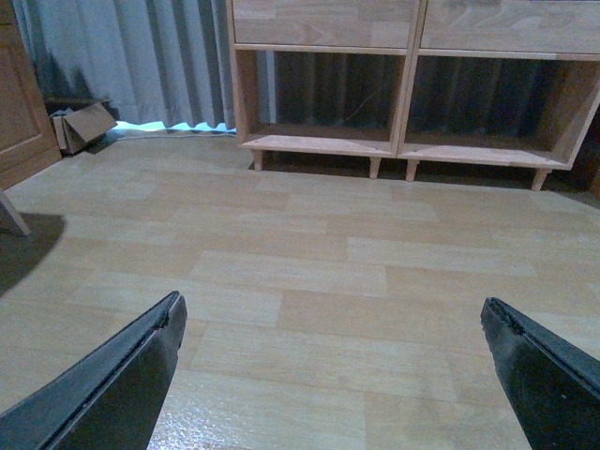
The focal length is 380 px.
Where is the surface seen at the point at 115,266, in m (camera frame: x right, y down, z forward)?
(-0.464, 0.094, 0.940)

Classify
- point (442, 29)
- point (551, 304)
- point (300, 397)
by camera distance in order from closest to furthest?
1. point (300, 397)
2. point (551, 304)
3. point (442, 29)

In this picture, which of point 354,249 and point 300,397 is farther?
point 354,249

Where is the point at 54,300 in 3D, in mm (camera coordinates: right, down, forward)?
(-551, 160, 835)

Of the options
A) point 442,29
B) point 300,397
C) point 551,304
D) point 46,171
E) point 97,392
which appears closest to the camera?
point 97,392

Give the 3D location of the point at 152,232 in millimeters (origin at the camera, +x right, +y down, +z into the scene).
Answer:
(-425, 7, 1076)

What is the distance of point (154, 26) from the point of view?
5.381ft

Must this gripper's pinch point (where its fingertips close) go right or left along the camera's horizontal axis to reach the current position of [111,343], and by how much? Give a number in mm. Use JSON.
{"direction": "left", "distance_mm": 49}

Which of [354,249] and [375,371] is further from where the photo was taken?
[354,249]

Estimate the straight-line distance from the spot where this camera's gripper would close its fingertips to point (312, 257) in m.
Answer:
0.89

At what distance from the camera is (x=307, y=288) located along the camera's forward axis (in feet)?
2.90

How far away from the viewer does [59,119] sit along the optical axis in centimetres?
151.6

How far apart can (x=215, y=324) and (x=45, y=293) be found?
0.42 meters

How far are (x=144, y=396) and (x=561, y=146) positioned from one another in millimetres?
1698

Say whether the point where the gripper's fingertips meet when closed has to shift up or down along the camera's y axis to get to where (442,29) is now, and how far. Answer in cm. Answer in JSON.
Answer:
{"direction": "up", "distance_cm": 64.0}

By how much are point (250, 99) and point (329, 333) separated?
100.5 centimetres

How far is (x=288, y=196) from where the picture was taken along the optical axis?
128.5cm

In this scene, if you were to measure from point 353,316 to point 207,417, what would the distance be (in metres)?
0.35

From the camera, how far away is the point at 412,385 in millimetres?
669

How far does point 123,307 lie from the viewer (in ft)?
2.69

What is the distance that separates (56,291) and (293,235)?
601mm

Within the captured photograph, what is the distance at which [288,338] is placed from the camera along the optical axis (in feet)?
2.48

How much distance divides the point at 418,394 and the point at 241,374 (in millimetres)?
318

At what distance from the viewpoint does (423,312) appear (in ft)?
2.70

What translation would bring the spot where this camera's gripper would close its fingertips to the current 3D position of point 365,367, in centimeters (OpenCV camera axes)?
(11.4, 23.7, 60.1)

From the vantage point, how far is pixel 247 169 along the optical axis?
1.49 m

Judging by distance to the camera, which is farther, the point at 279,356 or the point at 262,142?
the point at 262,142
